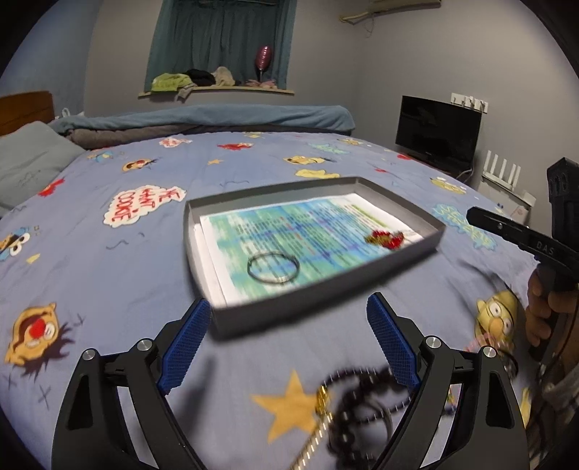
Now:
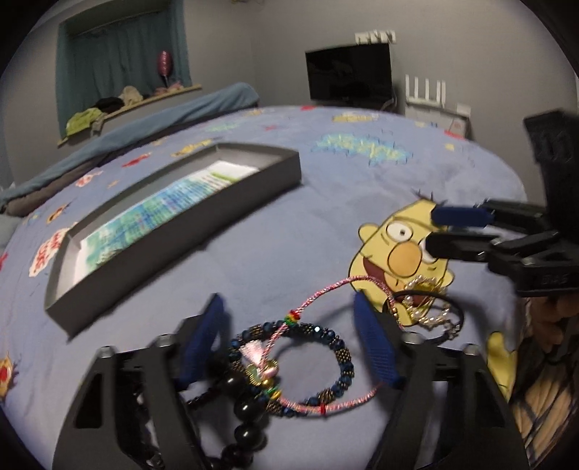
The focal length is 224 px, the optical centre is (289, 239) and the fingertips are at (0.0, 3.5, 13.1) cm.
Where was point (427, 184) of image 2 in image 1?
[509, 277]
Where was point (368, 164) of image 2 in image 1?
[474, 246]
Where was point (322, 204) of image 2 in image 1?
[458, 276]
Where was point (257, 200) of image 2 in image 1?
[418, 257]
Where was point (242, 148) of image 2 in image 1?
[386, 194]
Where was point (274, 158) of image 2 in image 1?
[419, 220]
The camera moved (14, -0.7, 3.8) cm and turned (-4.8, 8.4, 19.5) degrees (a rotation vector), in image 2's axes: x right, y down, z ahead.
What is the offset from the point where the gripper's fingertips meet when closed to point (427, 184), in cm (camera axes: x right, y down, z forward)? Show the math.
In image 1: (509, 277)
Lens distortion: too large to triangulate
Depth ~ 22.5 cm
Right of the camera ~ 16.4 cm
Down from the camera ~ -6.5 cm
Offset = (right, down, depth) - fingertips = (16.4, -6.5, 22.5) - (0.0, 3.5, 13.1) = (16.4, -10.0, 9.4) cm
Between the fingers? no
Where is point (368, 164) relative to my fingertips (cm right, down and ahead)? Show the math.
In image 1: (474, 246)
Lens distortion: too large to triangulate
Depth ~ 27.4 cm
Right of the camera ~ 10.6 cm
Down from the camera ~ -10.0 cm
Offset = (right, down, depth) - fingertips = (10.6, -10.0, 27.4) - (0.0, 3.5, 13.1) = (10.6, -13.5, 14.3) cm
Between the fingers? no
